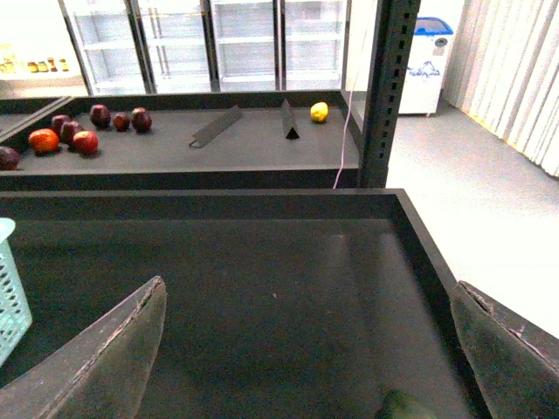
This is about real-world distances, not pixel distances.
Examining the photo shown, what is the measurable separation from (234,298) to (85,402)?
575 millimetres

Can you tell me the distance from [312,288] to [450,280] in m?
0.23

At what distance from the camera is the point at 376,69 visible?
686mm

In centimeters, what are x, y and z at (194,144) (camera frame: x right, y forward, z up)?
(-29.6, 120.2, 23.9)

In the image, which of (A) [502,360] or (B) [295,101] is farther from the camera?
(B) [295,101]

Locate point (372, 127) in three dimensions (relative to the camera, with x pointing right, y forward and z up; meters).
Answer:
(0.199, 0.745, 0.186)

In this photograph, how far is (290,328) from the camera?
0.57 metres

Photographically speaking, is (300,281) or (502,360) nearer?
(502,360)

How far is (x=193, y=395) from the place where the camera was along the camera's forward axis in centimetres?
47.8

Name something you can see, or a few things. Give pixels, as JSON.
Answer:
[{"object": "matte dark desk", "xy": [262, 261]}]

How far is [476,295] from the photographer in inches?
3.48

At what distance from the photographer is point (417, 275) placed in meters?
0.65

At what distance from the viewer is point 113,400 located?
7.3 centimetres

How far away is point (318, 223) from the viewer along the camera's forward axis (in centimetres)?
81.5

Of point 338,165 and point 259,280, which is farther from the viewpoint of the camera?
point 338,165

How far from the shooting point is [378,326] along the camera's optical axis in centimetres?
57.0

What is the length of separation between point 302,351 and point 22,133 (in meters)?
1.23

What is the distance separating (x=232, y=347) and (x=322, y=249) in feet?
0.94
